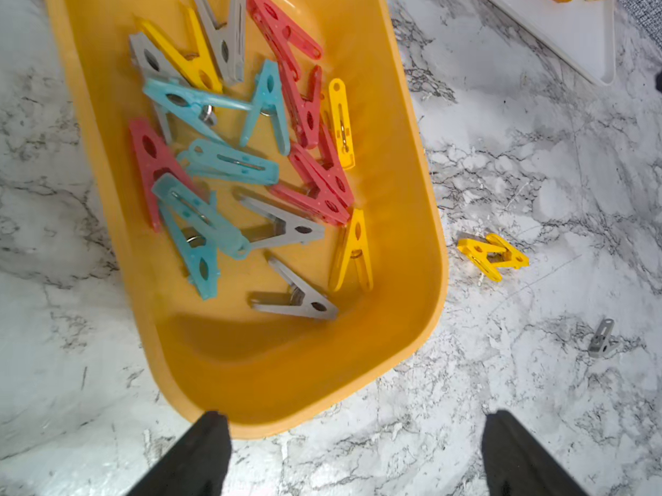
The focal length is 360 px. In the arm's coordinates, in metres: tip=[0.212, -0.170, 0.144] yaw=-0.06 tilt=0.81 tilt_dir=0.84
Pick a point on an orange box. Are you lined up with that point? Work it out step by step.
Orange box: pixel (269, 370)
Going straight down, the gripper lands at: (222, 346)
Gap right in the image ≈ 0.023 m
Gap up in the image ≈ -0.013 m
Image right, in the arm's axes = (cos(yaw), sin(yaw)) = (cos(-0.06), sin(-0.06)) = (0.998, -0.060)
Image up, in the arm's axes = (-sin(yaw), cos(yaw)) = (0.060, 0.998)
Move = gap right * image right + gap up * image up = 0.023 * (0.998, -0.060) + (-0.013) * (0.060, 0.998) = (0.022, -0.014) m
Goal = tip + move = (0.212, -0.170) + (0.022, -0.014) = (0.234, -0.184) m
Length of the move = sqrt(0.022^2 + (-0.014)^2) = 0.026 m
Lined up (within 0.02 m)? 0.026 >= 0.02, so no
